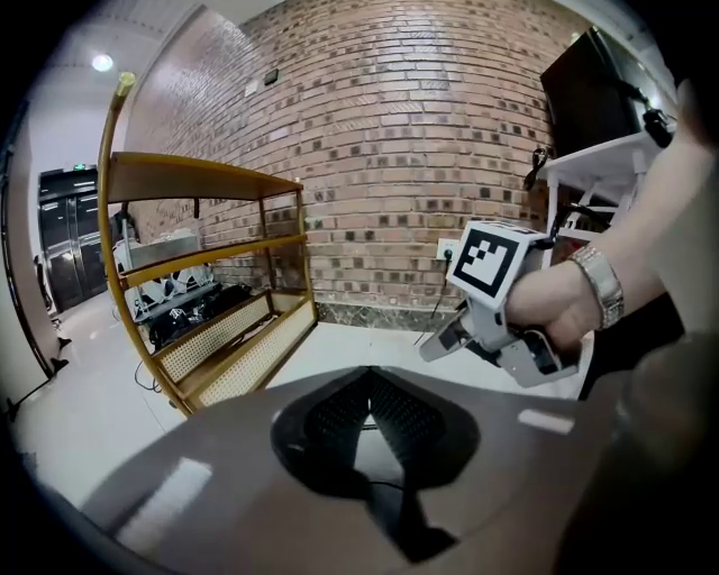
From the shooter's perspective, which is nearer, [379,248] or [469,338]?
[469,338]

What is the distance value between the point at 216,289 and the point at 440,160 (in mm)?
1528

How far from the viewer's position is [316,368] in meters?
0.57

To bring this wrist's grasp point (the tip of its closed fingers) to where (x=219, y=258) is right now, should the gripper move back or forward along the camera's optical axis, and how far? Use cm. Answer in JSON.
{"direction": "forward", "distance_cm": 21.8}

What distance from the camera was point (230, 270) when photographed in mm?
967

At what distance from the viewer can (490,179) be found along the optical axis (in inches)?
20.12

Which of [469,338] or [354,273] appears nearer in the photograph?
[469,338]

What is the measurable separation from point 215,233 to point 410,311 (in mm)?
1310

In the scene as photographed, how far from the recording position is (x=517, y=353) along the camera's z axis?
121mm

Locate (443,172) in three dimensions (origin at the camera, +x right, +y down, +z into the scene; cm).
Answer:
(30.6, -43.4, 55.1)

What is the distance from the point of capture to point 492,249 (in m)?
0.12

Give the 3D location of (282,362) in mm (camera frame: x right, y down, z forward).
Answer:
(-317, 304, 594)

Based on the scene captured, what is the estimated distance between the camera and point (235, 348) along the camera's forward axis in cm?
60.5

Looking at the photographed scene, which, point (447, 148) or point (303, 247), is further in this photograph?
point (303, 247)

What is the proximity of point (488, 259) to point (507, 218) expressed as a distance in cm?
67.2

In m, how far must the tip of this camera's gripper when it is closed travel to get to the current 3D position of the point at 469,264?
0.12

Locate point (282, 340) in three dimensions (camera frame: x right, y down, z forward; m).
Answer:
(-0.298, 0.207, 0.572)

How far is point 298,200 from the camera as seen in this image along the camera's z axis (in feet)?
2.19

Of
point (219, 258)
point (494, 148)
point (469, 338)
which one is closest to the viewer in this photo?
point (469, 338)

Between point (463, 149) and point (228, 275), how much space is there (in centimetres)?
147.7

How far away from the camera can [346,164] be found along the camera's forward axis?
62.0 centimetres

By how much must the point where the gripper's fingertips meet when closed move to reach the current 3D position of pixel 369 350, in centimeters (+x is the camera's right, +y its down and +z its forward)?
(1.4, 21.9, 55.8)

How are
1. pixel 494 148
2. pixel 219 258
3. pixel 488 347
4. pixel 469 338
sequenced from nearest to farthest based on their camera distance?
pixel 488 347 → pixel 469 338 → pixel 219 258 → pixel 494 148

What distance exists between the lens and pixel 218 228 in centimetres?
88.7

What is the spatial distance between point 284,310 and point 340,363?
0.45 m

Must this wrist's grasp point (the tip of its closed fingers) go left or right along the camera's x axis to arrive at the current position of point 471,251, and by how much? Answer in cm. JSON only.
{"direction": "right", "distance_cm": 9.4}

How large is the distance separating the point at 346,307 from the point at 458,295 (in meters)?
0.52
